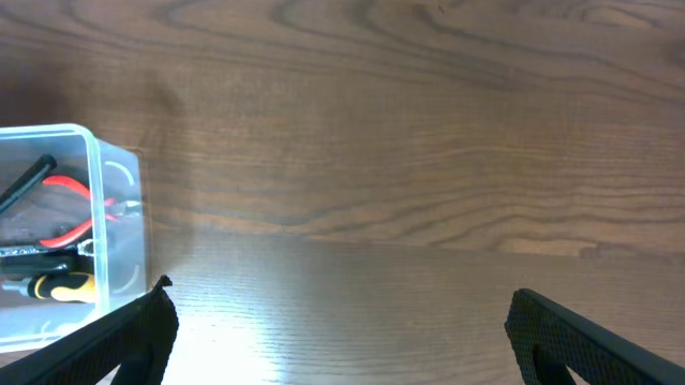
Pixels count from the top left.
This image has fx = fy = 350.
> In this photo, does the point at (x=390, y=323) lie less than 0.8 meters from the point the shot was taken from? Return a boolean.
True
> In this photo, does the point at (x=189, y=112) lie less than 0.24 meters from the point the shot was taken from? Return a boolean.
False
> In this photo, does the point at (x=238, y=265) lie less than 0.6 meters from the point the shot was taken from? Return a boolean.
True
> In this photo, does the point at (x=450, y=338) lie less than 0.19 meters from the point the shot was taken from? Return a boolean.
False
